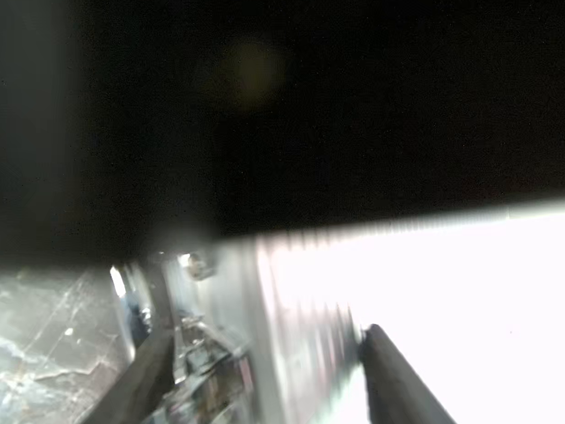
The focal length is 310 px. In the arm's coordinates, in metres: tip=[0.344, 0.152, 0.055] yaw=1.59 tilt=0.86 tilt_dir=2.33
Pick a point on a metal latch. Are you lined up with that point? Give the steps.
Metal latch: pixel (207, 371)
Where the gripper would land, going straight down: (266, 356)
Error right in the image ≈ -0.020 m
Error up in the image ≈ 0.001 m
Image right, in the arm's axes = (cos(yaw), sin(yaw)) = (cos(1.59), sin(1.59)) = (-0.019, 1.000)
Image up, in the arm's axes = (-sin(yaw), cos(yaw)) = (-1.000, -0.019)
Move = error right · image right + error up · image up = -0.020 · (-0.019, 1.000) + 0.001 · (-1.000, -0.019) = (-0.001, -0.020) m
Goal = tip + move = (0.344, 0.152) + (-0.001, -0.020) = (0.343, 0.132) m
Length of the move = √((-0.001)² + (-0.020)²) = 0.02002 m
Lined up (within 0.02 m)? 0.02002 ≥ 0.02, so no
